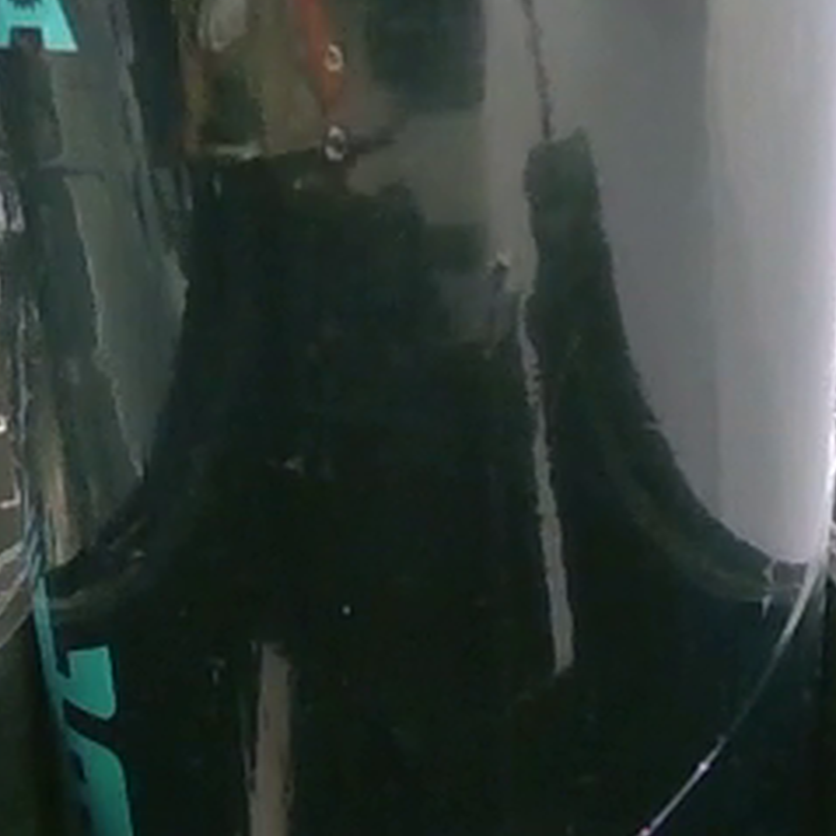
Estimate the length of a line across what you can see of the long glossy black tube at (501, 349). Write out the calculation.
Real size ~ 5.6 cm
Opposite edges: (1, 349), (834, 349)
Size in pixels = 834 - 1 = 833 px
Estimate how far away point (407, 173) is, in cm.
7.7
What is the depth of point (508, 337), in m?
0.080
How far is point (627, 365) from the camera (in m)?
0.083
